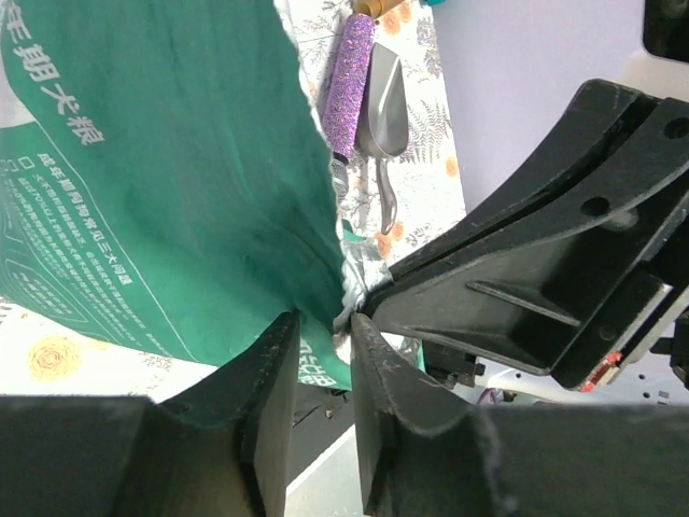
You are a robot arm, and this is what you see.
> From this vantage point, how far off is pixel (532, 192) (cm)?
16.1 cm
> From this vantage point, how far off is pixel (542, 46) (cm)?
66.4 cm
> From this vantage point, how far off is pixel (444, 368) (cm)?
52.3 cm
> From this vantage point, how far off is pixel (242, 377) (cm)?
8.9 cm
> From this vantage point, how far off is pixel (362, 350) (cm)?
11.0 cm
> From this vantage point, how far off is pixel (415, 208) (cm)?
68.5 cm
